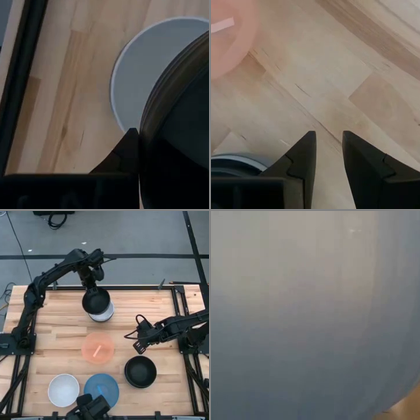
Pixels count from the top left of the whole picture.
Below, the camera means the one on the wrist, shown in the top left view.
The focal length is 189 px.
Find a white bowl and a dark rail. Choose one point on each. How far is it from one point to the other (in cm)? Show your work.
White bowl: at (141, 70), depth: about 26.7 cm
Dark rail: at (26, 70), depth: about 24.9 cm
Gap in the image plane: about 15.6 cm
Depth gap = 26.7 - 24.9 = 1.8 cm
Total distance = sqrt(gap in the image plane^2 + depth gap^2) = sqrt(15.6^2 + 1.8^2) = 15.7 cm
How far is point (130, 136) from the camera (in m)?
0.091
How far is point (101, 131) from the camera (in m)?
0.283
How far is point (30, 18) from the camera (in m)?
0.242
